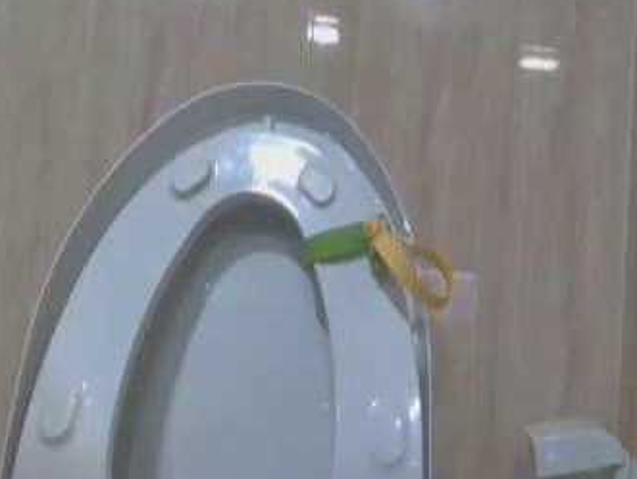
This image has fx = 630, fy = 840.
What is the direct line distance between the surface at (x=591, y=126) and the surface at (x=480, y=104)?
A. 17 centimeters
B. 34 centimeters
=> A. 17 centimeters
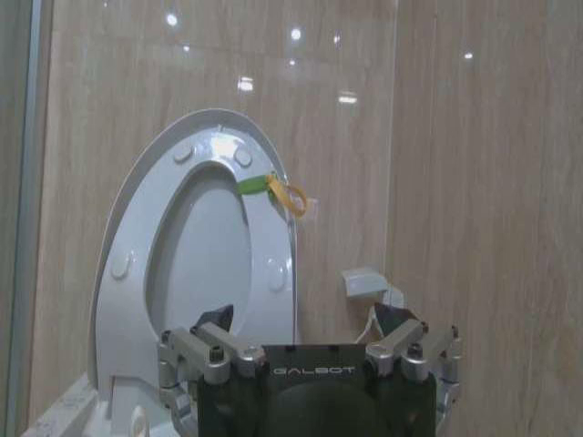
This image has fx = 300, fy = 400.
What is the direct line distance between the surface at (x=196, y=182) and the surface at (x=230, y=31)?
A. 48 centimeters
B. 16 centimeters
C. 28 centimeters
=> A. 48 centimeters
